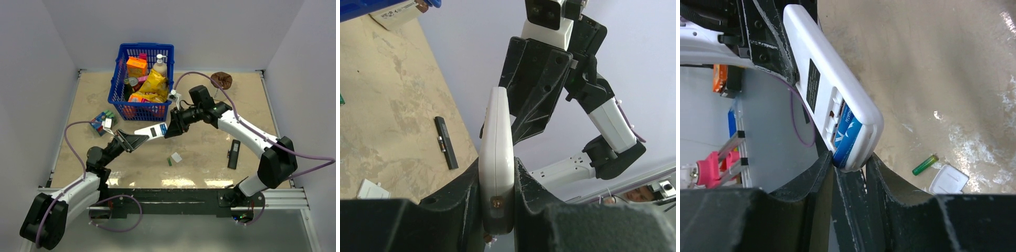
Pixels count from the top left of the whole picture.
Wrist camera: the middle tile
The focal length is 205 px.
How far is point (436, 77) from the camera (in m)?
0.719
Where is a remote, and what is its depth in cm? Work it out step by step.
Location: (496, 142)
Edge pixels: (478, 160), (513, 160)
Size in the image = 513 - 478 = 35 px
Actual size ≈ 1.6 cm
Distance from the camera = focal length * actual size / size in the image = 205 * 1.6 / 35 = 9.4 cm
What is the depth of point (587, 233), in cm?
3.0
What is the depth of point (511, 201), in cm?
9.7
